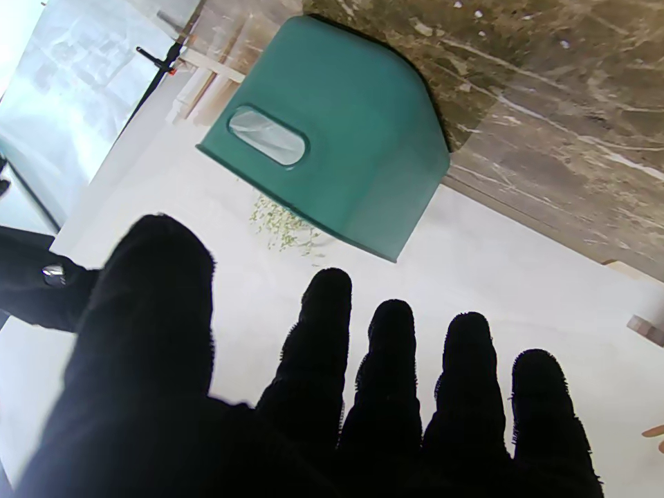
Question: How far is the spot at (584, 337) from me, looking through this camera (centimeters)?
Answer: 49.0cm

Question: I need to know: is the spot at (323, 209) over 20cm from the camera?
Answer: yes

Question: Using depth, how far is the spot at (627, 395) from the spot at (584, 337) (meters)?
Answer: 0.083m

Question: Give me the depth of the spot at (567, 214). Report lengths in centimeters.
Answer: 39.1cm

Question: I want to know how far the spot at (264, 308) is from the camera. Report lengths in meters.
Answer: 0.767m

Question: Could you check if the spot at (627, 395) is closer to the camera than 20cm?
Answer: no

